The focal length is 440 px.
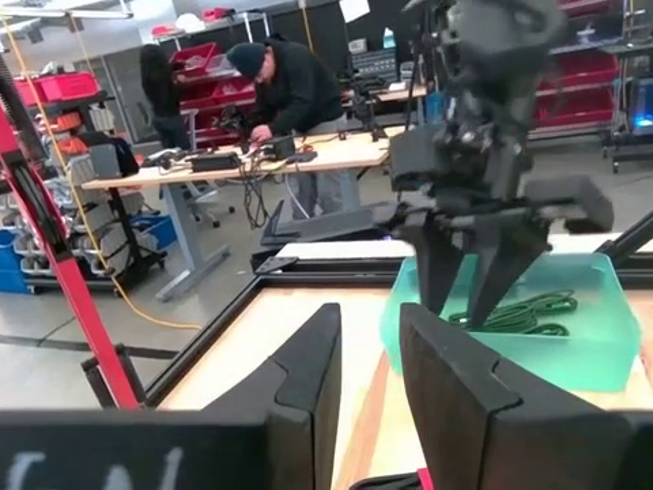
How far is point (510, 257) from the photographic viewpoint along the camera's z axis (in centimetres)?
30.6

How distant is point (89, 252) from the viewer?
2889mm

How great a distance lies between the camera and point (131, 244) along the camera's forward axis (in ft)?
10.165

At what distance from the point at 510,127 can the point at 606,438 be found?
0.312 metres

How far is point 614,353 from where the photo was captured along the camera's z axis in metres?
0.400

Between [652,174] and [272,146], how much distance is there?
3.031 m

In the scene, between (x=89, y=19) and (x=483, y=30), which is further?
(x=89, y=19)

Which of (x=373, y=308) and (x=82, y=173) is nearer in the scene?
(x=373, y=308)

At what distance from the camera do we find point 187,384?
0.561m

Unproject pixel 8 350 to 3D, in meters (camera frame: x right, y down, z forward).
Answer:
(-1.899, 0.631, 2.631)

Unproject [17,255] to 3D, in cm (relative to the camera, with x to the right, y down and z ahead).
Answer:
(-227.5, 7.6, 324.4)

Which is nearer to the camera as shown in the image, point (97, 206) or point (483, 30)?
point (483, 30)

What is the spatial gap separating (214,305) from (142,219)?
3.563ft

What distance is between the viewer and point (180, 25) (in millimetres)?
4798

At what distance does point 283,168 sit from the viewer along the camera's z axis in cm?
206.1

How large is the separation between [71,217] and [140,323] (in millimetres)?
831

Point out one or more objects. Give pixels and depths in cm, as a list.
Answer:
- teal bin (574, 320): 52.5 cm

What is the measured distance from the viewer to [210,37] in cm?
485.3
